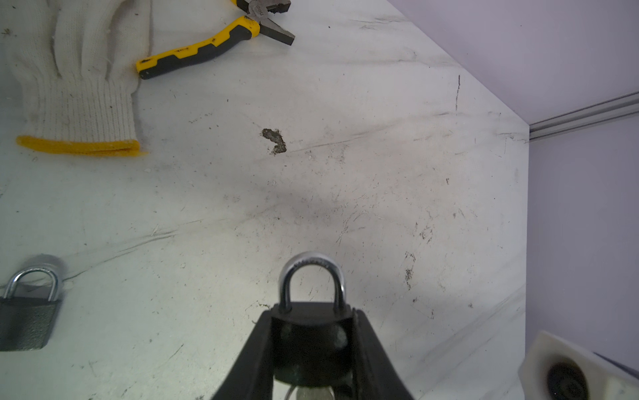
please estimate depth for the padlock at column 311, row 341
About 80 millimeters

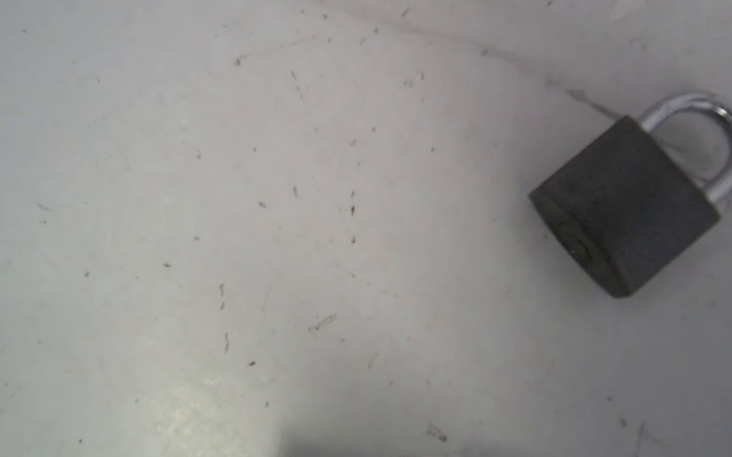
please estimate depth for the dark padlock at column 626, row 202
About 106 millimeters

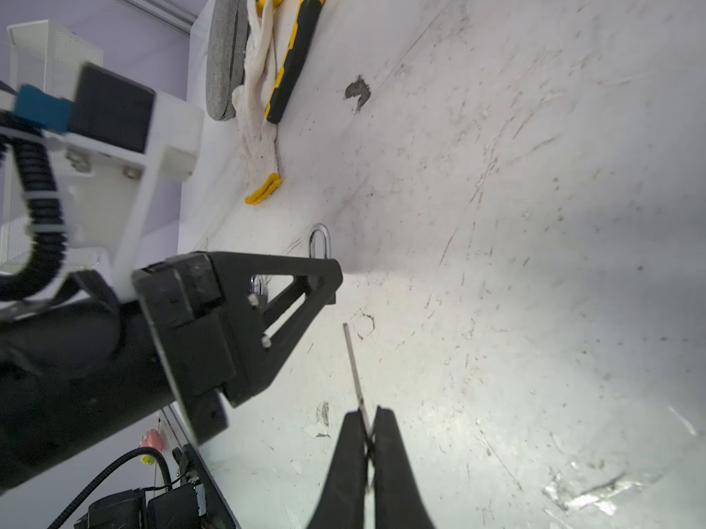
please estimate depth for the shackle at column 319, row 243
About 264 millimeters

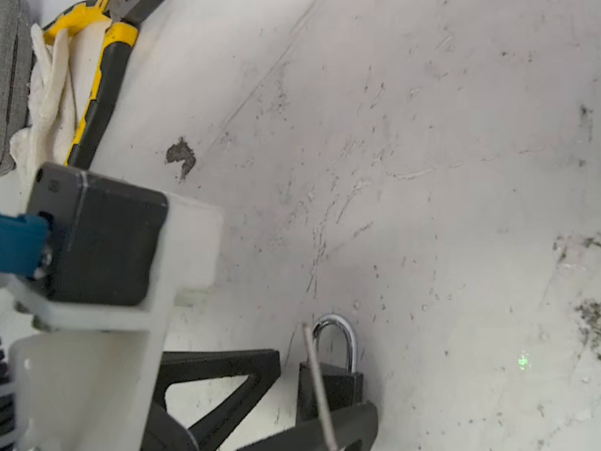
please estimate depth for the padlock at column 344, row 390
About 217 millimeters

